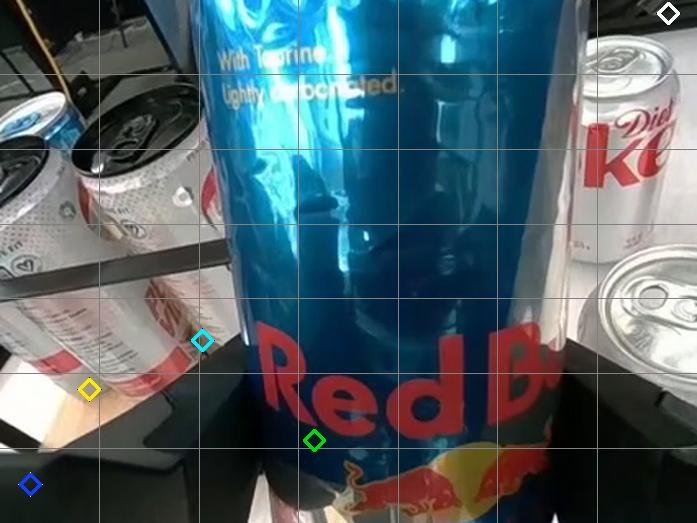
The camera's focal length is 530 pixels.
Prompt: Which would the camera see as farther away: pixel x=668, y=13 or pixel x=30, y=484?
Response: pixel x=668, y=13

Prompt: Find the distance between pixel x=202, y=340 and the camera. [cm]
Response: roughly 28.4 cm

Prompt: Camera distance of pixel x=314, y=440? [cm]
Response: roughly 7.4 cm

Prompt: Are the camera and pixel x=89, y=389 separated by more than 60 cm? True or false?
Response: false

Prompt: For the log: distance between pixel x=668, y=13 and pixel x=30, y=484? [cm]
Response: roughly 58.0 cm

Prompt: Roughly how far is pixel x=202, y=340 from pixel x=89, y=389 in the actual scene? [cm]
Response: roughly 8.5 cm

